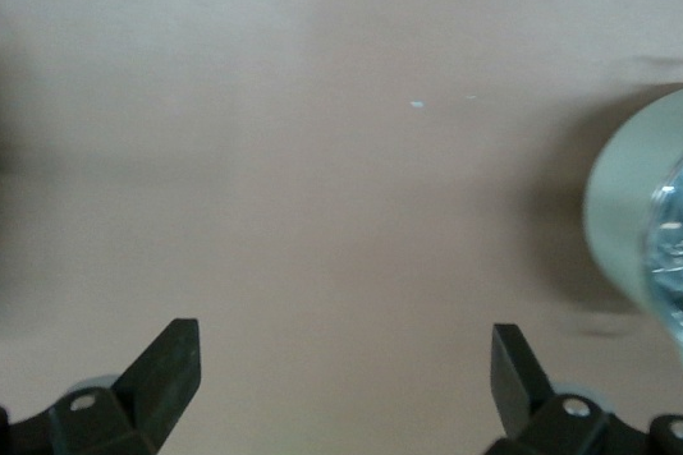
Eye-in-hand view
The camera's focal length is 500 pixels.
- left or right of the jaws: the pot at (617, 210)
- Right!
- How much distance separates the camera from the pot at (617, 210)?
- Maybe 45.6 cm.
